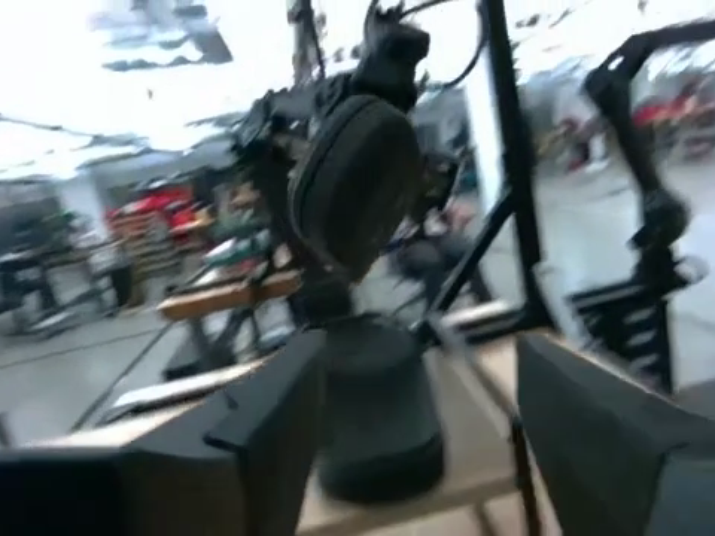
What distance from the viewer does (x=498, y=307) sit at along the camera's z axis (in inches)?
36.55

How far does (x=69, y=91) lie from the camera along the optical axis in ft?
15.699

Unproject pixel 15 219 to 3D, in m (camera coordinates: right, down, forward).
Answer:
(-3.493, -0.495, 5.100)

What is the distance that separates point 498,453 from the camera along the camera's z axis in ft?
0.922

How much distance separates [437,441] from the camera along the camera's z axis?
0.265 meters

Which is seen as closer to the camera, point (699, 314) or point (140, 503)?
point (140, 503)

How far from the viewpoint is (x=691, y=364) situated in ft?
7.568

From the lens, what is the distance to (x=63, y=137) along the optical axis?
4874 mm

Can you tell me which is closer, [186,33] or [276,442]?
[276,442]

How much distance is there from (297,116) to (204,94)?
469.3cm

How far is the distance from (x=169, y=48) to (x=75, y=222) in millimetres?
2039

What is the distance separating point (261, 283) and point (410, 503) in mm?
1705

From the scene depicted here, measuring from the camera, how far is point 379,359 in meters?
0.363

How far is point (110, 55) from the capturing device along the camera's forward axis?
183.40 inches

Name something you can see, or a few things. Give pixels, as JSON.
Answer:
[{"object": "held slide", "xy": [355, 176]}]

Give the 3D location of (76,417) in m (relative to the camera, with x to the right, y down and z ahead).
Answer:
(-1.842, 0.985, 3.245)

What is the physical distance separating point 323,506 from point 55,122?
5599mm

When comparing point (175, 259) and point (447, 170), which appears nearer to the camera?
point (447, 170)
